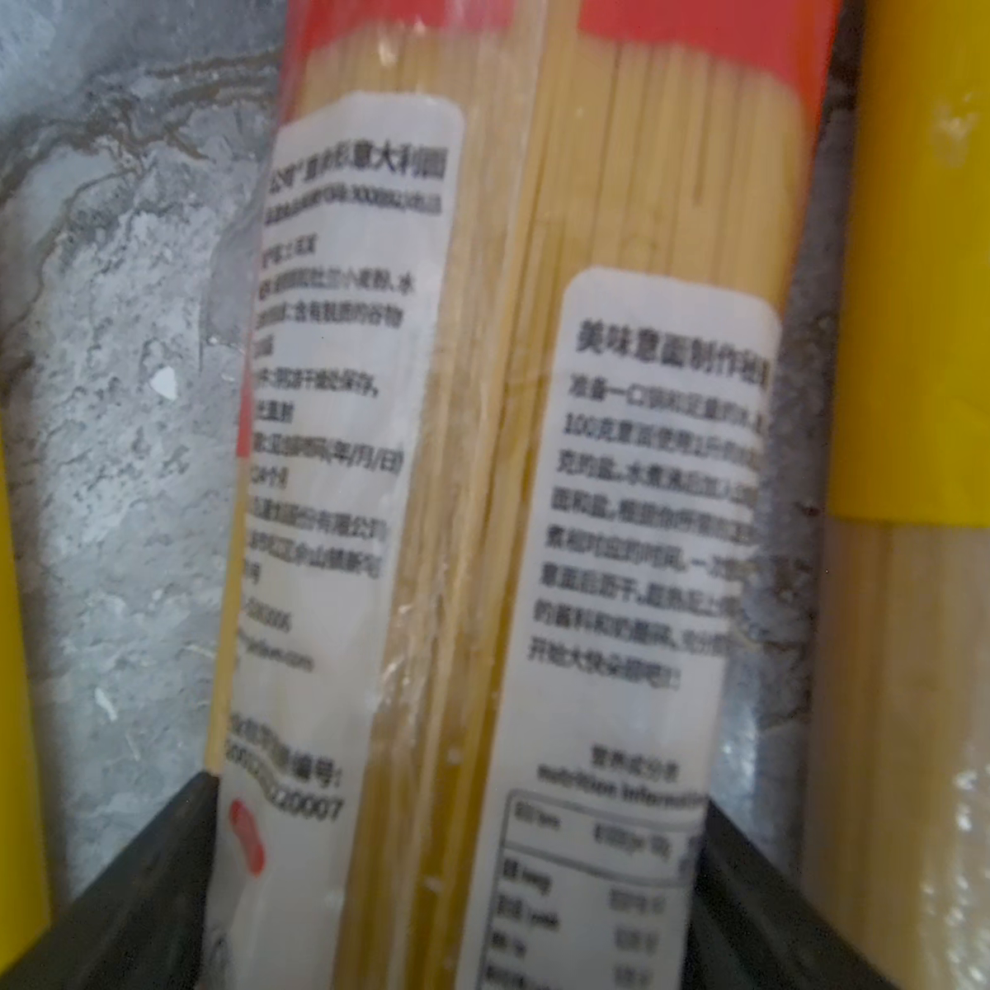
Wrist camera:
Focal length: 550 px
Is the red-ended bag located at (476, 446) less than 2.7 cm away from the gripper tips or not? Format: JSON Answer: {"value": false}
